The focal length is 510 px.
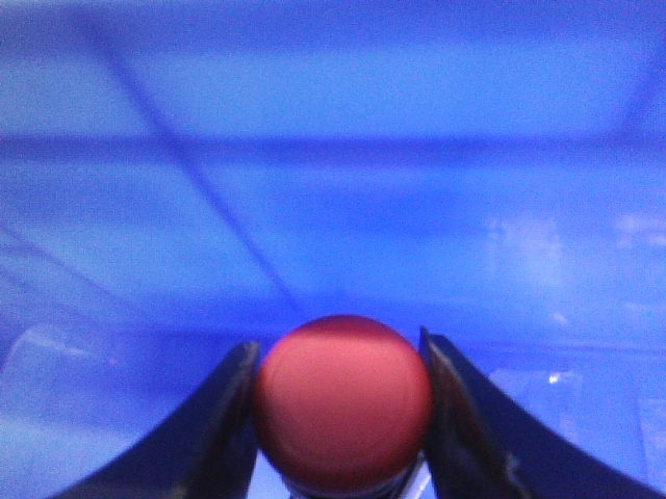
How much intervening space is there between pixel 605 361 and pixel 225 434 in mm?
146

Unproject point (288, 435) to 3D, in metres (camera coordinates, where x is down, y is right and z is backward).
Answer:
(0.037, -0.009, -0.096)

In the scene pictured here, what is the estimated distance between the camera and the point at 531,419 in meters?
0.080

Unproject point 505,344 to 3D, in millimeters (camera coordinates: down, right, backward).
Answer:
(38, 60, -182)

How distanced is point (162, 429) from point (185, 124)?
0.049 metres

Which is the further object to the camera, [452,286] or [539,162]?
[452,286]

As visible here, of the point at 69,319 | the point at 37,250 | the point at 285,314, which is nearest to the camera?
the point at 37,250

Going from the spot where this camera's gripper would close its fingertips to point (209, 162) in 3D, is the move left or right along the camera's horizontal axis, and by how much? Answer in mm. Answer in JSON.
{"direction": "left", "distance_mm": 24}

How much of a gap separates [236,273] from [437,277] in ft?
0.182

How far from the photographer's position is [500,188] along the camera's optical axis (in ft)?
0.314

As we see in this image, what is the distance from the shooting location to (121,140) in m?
0.091

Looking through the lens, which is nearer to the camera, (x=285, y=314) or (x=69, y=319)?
(x=285, y=314)

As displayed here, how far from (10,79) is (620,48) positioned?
0.087m

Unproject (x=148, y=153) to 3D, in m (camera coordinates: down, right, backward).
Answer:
(-0.016, -0.034, -0.093)

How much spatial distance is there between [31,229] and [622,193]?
0.430 feet

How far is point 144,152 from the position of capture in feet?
0.305

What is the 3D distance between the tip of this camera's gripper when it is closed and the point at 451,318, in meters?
0.057

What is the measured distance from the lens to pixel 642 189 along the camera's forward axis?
9.3 centimetres

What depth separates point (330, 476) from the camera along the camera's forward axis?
0.312ft

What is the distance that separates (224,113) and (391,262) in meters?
0.062

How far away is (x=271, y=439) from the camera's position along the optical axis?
96 millimetres

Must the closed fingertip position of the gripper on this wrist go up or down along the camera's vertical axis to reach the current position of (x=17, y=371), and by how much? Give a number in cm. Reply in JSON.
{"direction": "down", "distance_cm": 2.1}

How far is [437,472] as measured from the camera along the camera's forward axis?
0.332 ft

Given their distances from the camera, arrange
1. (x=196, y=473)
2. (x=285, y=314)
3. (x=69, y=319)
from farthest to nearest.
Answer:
(x=69, y=319), (x=285, y=314), (x=196, y=473)

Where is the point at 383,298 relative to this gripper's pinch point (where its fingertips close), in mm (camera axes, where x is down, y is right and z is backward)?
(-14, 13, -34)

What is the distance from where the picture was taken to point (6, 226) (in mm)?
124

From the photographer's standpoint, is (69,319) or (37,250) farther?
(69,319)
